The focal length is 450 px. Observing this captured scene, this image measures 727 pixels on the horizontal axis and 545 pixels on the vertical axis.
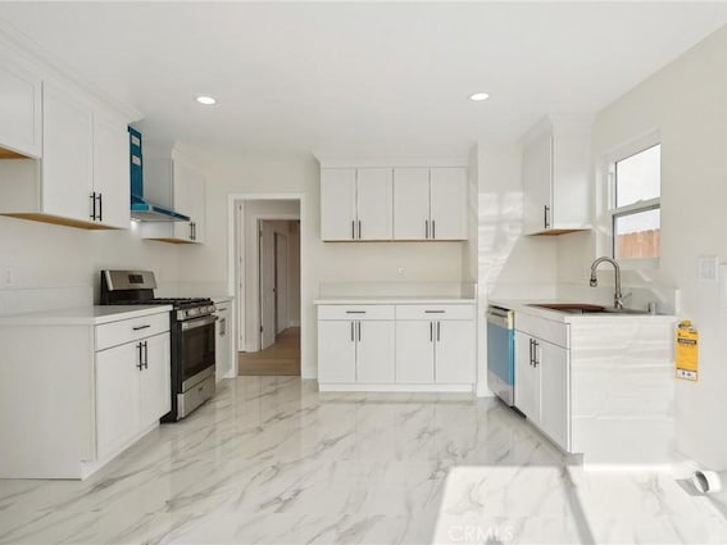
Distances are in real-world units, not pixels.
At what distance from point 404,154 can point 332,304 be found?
1659mm

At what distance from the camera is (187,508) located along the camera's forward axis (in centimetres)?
217

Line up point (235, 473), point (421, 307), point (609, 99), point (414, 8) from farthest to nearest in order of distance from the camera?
point (421, 307) > point (609, 99) > point (235, 473) > point (414, 8)

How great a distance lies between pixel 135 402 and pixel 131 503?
806 millimetres

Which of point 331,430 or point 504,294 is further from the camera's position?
point 504,294

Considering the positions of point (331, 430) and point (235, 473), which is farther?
point (331, 430)

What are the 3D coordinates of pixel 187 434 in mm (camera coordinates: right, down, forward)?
(-1258, 1155, 3160)

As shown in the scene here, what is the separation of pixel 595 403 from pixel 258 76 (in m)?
2.82

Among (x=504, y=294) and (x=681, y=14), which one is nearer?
(x=681, y=14)

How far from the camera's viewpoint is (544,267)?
168 inches

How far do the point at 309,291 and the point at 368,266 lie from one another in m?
0.71

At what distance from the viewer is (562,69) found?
2672mm

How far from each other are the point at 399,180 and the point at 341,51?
2.19 metres

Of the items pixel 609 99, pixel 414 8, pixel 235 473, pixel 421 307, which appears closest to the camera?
pixel 414 8

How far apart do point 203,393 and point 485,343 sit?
257 centimetres

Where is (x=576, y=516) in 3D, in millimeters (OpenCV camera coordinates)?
(1004, 1151, 2123)

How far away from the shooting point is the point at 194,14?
6.79 ft

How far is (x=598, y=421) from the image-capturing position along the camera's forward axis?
8.69ft

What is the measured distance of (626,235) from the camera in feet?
10.5

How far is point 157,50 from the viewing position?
2397mm

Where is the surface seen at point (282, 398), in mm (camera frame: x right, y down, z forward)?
(-748, 1160, 4096)

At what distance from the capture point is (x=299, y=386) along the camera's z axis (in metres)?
4.50

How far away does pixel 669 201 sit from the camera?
265cm
